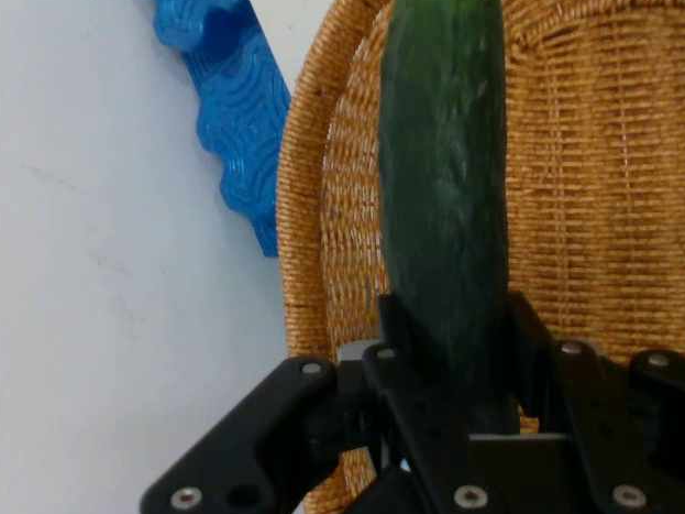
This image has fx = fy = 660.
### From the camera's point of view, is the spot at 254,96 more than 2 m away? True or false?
False.

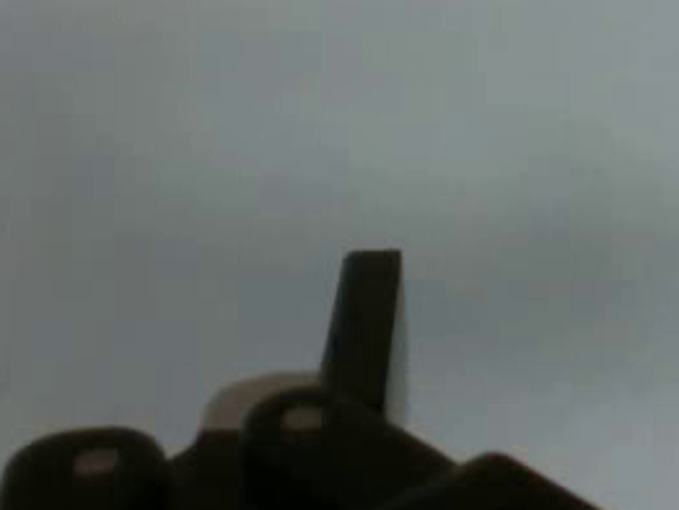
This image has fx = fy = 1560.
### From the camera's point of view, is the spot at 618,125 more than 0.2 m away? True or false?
True.

